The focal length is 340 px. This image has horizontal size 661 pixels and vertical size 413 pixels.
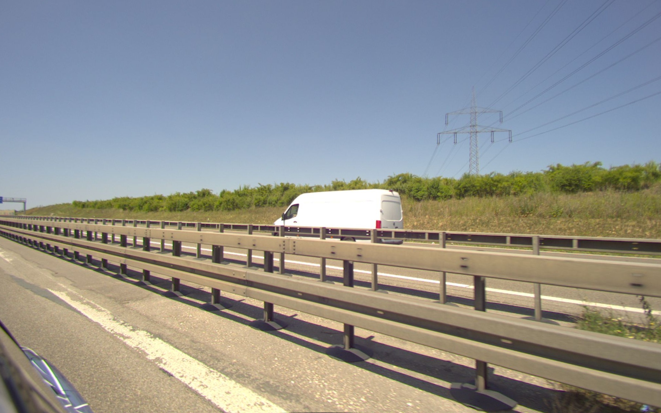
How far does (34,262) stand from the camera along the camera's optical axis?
10437 millimetres

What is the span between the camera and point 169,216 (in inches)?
2516

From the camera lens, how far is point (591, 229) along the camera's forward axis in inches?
873

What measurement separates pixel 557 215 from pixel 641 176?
5943mm

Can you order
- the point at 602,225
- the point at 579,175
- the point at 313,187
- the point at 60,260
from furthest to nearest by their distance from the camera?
the point at 313,187
the point at 579,175
the point at 602,225
the point at 60,260

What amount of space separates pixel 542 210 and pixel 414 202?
17.9 m

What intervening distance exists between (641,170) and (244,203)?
4408 centimetres

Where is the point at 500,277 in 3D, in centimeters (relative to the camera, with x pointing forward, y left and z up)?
(247, -126, -50)

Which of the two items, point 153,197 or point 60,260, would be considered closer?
point 60,260

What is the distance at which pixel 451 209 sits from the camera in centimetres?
1194

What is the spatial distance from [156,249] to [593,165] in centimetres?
3112

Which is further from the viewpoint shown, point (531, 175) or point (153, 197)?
point (153, 197)

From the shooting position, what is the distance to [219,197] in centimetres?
6375

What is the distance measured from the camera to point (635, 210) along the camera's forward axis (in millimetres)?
22130

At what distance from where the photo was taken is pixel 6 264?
10.0m

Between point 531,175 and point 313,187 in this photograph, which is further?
point 313,187

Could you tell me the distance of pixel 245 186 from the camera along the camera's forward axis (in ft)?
187

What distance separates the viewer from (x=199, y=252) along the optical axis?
11.0 m

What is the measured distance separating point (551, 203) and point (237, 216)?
3828 centimetres

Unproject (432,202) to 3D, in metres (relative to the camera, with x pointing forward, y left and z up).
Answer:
(11.92, -3.72, 0.10)

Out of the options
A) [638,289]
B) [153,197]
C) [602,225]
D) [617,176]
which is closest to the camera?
[638,289]

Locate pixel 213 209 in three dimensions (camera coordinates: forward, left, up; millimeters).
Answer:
(55891, 18186, -623)

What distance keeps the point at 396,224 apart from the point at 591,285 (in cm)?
1060
